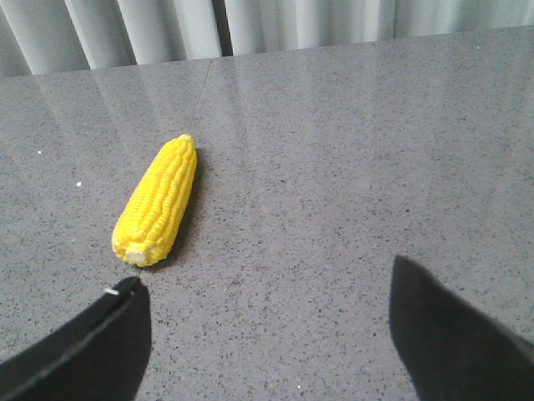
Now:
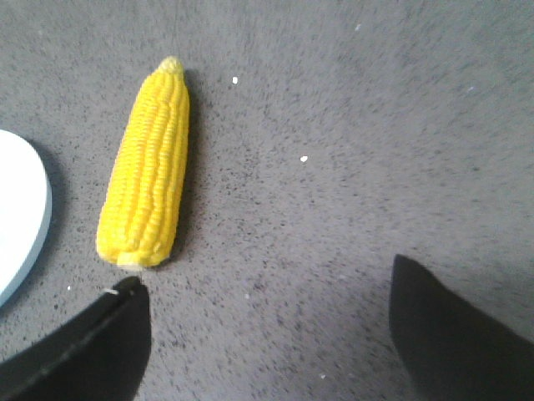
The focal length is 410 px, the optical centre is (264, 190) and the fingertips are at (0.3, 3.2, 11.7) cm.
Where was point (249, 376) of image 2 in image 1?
[220, 343]
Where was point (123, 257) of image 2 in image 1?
[132, 247]
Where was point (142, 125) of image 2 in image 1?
[160, 165]
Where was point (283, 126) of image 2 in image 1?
[266, 183]
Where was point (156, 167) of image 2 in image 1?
[168, 189]
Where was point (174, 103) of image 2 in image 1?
[186, 156]
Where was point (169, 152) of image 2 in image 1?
[179, 183]
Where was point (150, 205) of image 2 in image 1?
[160, 211]
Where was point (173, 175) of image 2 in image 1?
[179, 197]
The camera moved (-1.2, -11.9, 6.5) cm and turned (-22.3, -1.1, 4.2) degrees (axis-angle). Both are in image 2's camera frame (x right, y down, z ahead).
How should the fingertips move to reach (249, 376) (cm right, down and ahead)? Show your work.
Same point in image 1: (220, 343)
Lens distortion: small
With the camera's turn undone = (220, 343) rotated by (22.3, 1.1, -4.2) degrees = (235, 179)
Parallax in y = 179 - 376 = -197 px
Pixels from centre = 179 - 190 = -11 px
Depth = (focal length * move down - pixels from centre * move ahead) / parallax = (410 * (-11.9) - (-11) * 6.5) / (-197) = (-4879 - (-71.5)) / (-197) = -4807.5 / (-197) = 24.4 cm
Right of the camera: about -0.9 cm
Down from the camera: about 10.9 cm
Offset = (right, down, depth) - fingertips = (-0.9, 10.9, 24.4) - (0.3, 3.2, 11.7) = (-1.2, 7.7, 12.7) cm
Is that point where the fingertips would close? no
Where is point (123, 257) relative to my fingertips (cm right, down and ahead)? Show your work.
Same point in image 1: (132, 247)
Lens distortion: small
With the camera's turn undone = (132, 247) rotated by (22.3, 1.1, -4.2) degrees = (137, 95)
Parallax in y = 95 - 257 = -162 px
Pixels from centre = 95 - 190 = -95 px
Depth = (focal length * move down - pixels from centre * move ahead) / parallax = (410 * (-11.9) - (-95) * 6.5) / (-162) = (-4879 - (-617.5)) / (-162) = -4261.5 / (-162) = 26.3 cm
Right of the camera = (x - centre x) * depth / focal length = (123 - 264) * 26.3 / 410 = -9.0 cm
Down from the camera = (y - centre y) * depth / focal length = (257 - 190) * 26.3 / 410 = 4.3 cm
Offset = (right, down, depth) - fingertips = (-9.0, 4.3, 26.3) - (0.3, 3.2, 11.7) = (-9.3, 1.1, 14.6) cm
Is that point where the fingertips would close? no
